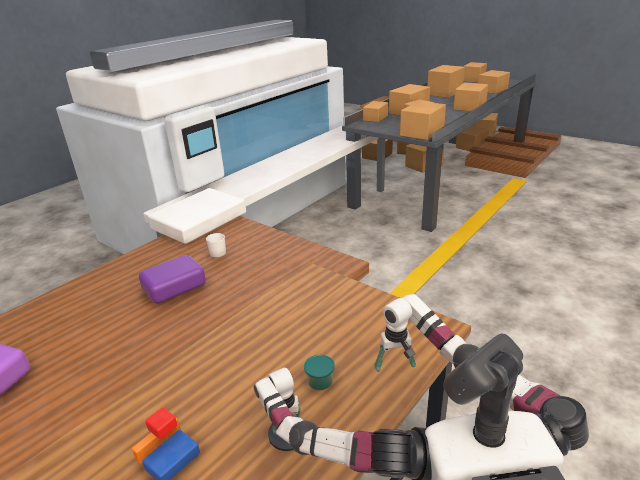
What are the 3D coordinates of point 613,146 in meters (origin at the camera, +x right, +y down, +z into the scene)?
(3.642, -1.160, 6.066)

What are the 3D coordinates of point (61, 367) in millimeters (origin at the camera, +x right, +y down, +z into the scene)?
(-1059, 522, 2002)

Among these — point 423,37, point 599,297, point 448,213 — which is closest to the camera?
point 599,297

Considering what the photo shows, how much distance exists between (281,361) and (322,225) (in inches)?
108.21

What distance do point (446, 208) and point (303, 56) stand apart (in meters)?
1.979

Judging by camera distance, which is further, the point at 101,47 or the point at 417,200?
the point at 101,47

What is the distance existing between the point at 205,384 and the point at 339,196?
11.528ft

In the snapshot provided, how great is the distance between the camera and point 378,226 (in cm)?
455.0

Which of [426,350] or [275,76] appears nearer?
[426,350]

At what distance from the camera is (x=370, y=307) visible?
2219mm

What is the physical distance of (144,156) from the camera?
3378mm

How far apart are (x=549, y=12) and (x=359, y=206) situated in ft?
11.902

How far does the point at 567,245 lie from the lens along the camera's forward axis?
4.110 metres

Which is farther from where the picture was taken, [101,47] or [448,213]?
[101,47]

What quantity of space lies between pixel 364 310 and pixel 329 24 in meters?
6.990

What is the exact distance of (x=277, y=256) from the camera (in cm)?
267.8

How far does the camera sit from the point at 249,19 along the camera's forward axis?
733.1cm

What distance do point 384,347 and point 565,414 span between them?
53.5 cm

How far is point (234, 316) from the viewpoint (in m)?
2.208

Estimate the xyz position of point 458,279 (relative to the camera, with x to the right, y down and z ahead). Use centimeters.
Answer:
(106.4, 30.3, 375.5)

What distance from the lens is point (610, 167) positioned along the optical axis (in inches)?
216.58

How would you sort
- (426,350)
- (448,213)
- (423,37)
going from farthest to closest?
(423,37)
(448,213)
(426,350)

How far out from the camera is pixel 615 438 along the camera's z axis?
2.486 metres
